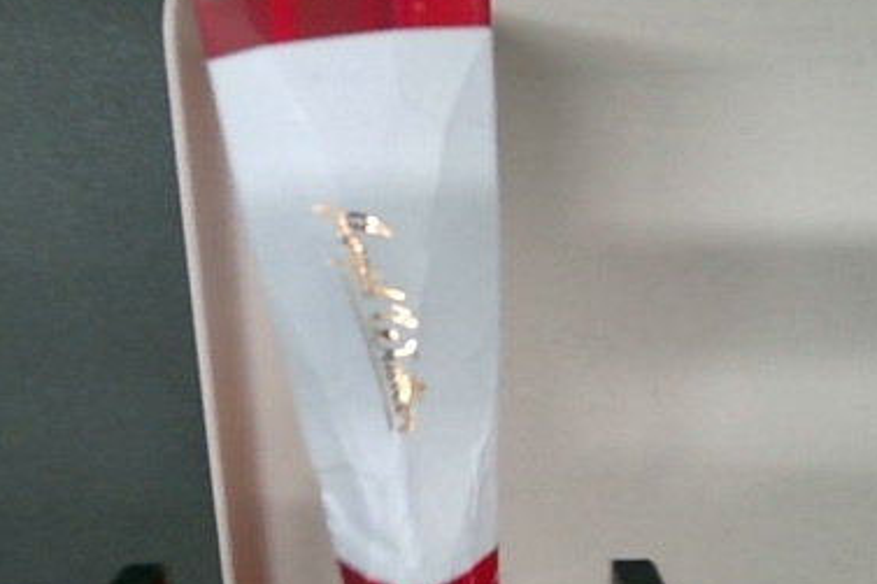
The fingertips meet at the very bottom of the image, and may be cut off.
How far forward along the gripper's pointing direction does the cream-white tray seen at column 864, row 308 sit relative to the gripper's fingertips?
a: 13.5 cm
b: 7.5 cm
b

In the wrist camera's image, what's the vertical gap between the cream-white tray seen at column 864, row 308 and the gripper's pointing direction?
a: 3.7 cm down
b: 3.7 cm up
b

Homework: given the wrist camera view, must the robot's hand move up or down to point directly at the red cookie box seen at column 384, row 308?
a: up
b: down
a

